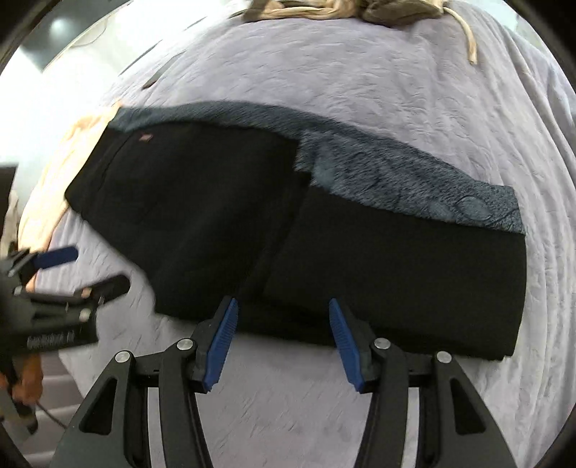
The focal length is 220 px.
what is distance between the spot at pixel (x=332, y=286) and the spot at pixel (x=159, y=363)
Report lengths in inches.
roughly 4.3 inches
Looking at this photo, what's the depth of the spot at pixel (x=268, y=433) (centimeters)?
It's roughly 12.7 centimeters from the lens.
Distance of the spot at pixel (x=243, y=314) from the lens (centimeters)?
Roughly 15.0 centimeters from the viewpoint.
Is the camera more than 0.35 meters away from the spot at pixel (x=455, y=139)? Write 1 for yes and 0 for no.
0
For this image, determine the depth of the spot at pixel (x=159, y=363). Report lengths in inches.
I'd say 2.5 inches.
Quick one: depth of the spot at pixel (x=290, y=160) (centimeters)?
Its depth is about 18.0 centimeters.
